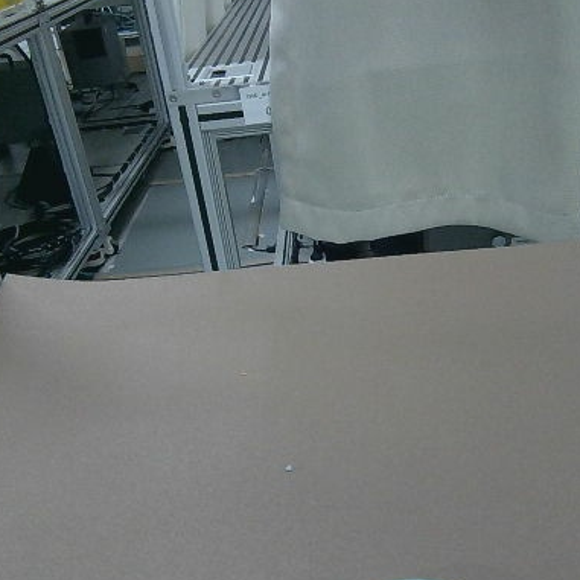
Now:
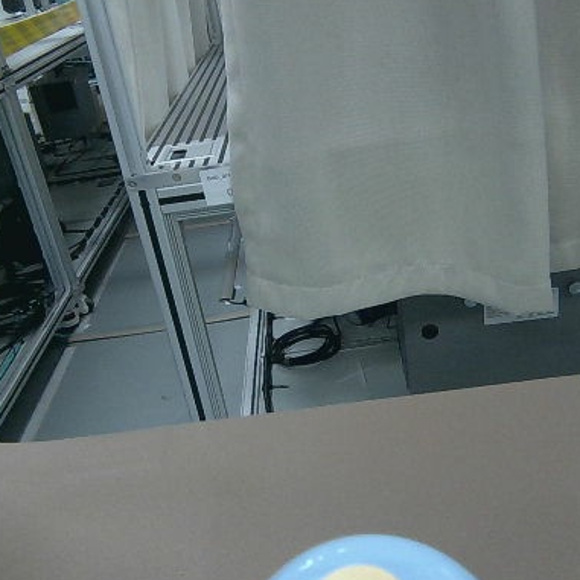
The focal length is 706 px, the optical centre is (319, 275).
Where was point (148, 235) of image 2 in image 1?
[186, 153]
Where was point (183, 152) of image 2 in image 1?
[223, 72]
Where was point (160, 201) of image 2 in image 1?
[199, 117]
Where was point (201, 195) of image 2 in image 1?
[240, 113]
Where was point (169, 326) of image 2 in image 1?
[202, 245]
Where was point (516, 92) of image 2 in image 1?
[561, 15]
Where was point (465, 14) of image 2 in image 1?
out of view
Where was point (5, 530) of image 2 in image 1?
[73, 346]
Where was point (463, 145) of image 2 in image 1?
[504, 70]
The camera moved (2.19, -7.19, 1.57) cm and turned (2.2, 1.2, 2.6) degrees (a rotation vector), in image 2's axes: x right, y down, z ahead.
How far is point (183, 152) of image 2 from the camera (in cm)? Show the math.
In image 1: (223, 72)
Lens distortion: small
Corrected for the turn = (223, 72) rotated by (-2.2, -1.2, -2.6) degrees = (200, 105)
Parallax in y = 105 - 152 = -47 px
Pixels from centre = 105 - 275 = -170 px
Depth = (focal length * move down - pixels from centre * move ahead) / parallax = (706 * (-7.19) - (-170) * 1.57) / (-47) = (-5076.14 - (-266.9)) / (-47) = -4809.24 / (-47) = 102.3 cm
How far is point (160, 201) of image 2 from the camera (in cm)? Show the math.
In image 1: (199, 117)
Lens distortion: small
Corrected for the turn = (199, 117) rotated by (-2.2, -1.2, -2.6) degrees = (178, 151)
Parallax in y = 151 - 201 = -50 px
Pixels from centre = 151 - 275 = -124 px
Depth = (focal length * move down - pixels from centre * move ahead) / parallax = (706 * (-7.19) - (-124) * 1.57) / (-50) = (-5076.14 - (-194.68)) / (-50) = -4881.46 / (-50) = 97.6 cm
